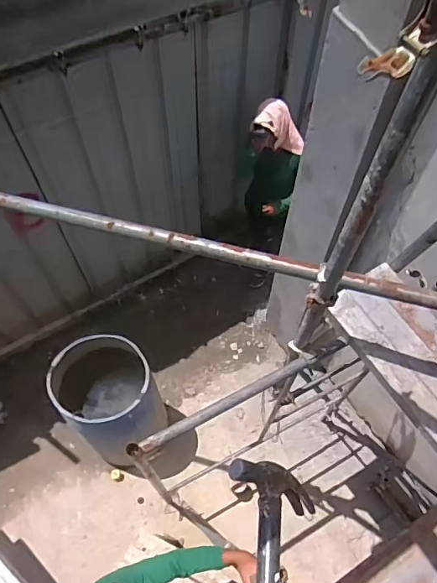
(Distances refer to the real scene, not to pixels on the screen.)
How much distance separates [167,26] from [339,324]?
163.0 cm

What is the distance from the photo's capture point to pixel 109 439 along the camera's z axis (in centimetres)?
274.4

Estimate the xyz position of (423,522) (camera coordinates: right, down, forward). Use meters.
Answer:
(0.574, 0.644, 1.211)

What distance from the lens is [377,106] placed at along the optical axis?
5.488 feet

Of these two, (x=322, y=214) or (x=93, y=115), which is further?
(x=93, y=115)

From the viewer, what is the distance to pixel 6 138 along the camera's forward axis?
8.004 ft

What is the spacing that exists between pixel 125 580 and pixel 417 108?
5.396 ft

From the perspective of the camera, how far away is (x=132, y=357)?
281.8 cm

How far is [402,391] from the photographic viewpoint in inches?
57.96

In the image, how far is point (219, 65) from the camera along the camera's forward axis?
2718mm

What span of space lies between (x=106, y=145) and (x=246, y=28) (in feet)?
3.166

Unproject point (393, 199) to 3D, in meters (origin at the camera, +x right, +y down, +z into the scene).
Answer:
(0.749, -0.386, 2.011)

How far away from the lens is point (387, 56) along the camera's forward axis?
0.635 meters

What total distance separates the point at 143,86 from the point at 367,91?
50.44 inches

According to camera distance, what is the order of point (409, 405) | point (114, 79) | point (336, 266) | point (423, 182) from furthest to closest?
point (114, 79) → point (423, 182) → point (409, 405) → point (336, 266)

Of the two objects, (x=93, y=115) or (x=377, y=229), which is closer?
(x=377, y=229)

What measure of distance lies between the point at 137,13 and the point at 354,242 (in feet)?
5.516

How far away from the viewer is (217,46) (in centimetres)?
261.4

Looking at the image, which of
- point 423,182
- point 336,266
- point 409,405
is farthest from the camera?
point 423,182

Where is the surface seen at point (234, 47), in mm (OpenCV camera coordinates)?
(93, -1281, 2663)

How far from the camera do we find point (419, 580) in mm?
1144

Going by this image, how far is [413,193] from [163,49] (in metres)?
1.418
